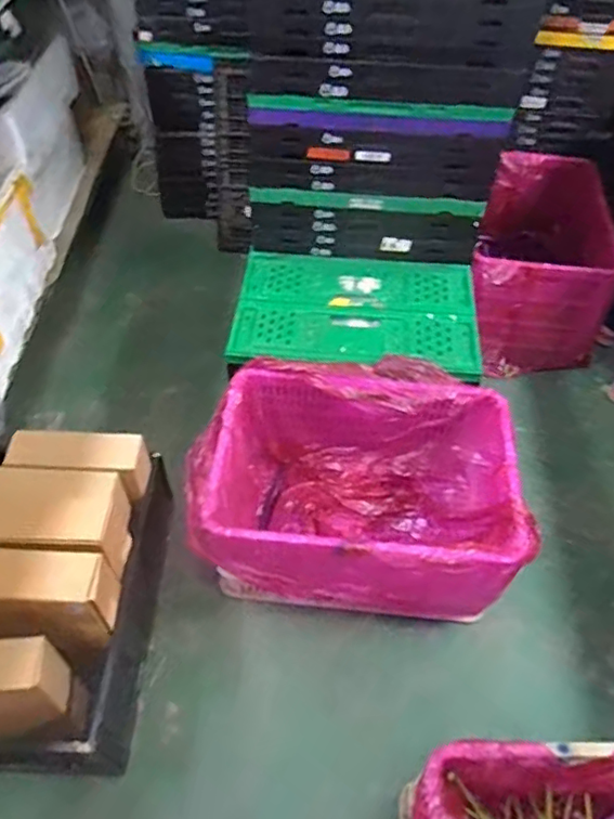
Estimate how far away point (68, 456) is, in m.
1.21
